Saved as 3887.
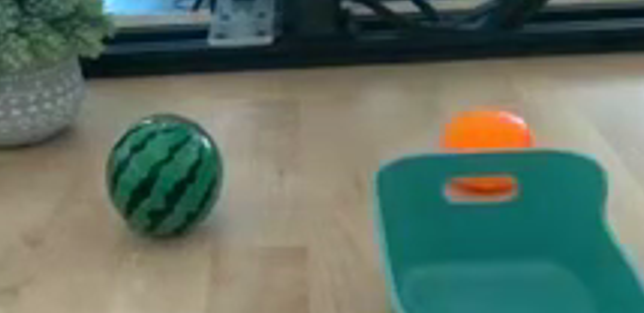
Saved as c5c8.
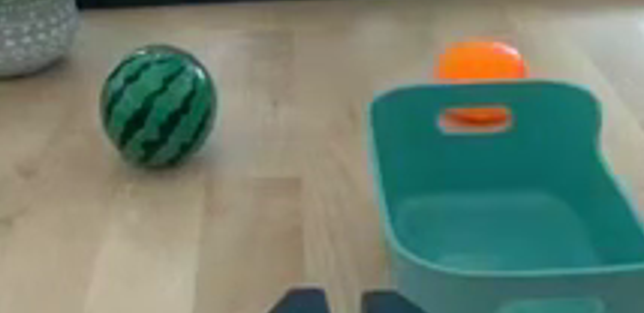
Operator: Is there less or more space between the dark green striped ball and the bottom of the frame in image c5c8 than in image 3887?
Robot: more
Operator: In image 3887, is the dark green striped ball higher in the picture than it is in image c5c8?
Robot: no
